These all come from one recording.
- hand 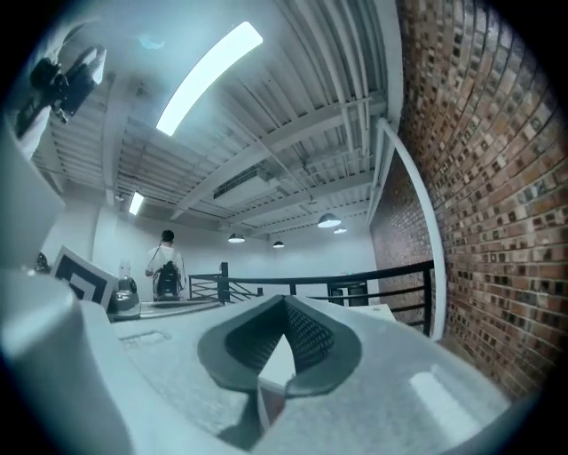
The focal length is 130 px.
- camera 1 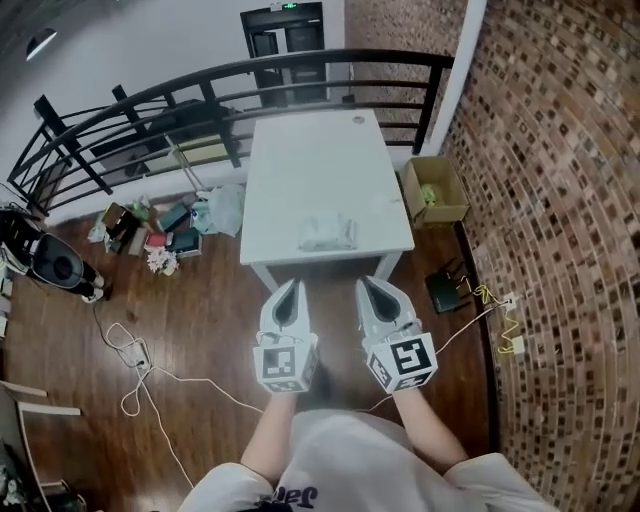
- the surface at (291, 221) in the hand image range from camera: 5.50 metres
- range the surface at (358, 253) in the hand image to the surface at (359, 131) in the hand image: 4.93 metres
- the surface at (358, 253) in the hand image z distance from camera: 5.36 metres
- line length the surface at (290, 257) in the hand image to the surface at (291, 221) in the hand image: 2.01 metres
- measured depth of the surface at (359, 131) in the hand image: 1.65 metres
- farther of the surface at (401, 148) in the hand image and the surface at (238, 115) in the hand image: the surface at (238, 115) in the hand image
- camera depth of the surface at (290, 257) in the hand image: 6.57 metres
